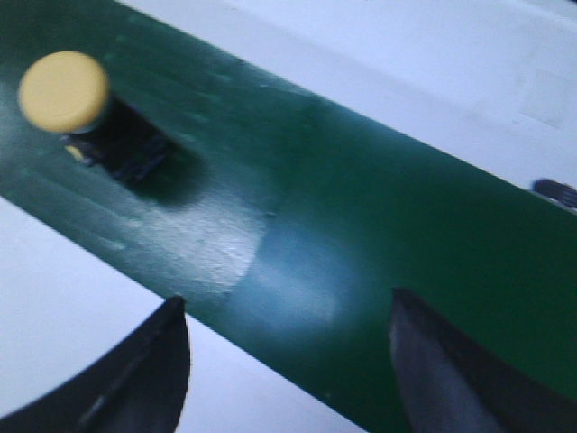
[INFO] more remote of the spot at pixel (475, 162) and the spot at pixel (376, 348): The spot at pixel (475, 162)
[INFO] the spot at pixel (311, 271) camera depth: 23.3 centimeters
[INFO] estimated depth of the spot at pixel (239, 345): 22.7 centimeters
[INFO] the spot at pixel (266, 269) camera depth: 23.6 centimeters
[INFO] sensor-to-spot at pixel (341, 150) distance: 24.9 centimeters
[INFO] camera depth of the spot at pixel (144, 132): 23.2 centimeters
